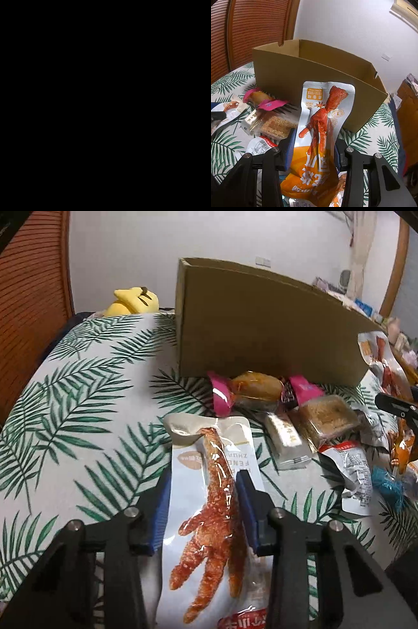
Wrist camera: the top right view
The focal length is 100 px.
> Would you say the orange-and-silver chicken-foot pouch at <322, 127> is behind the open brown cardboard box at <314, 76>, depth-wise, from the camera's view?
No
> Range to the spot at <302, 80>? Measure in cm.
18.0 centimetres
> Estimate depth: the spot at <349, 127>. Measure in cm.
20.9 centimetres
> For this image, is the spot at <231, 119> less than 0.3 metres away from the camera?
Yes
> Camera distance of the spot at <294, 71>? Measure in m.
0.172 metres
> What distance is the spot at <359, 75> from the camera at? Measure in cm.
34.3 centimetres
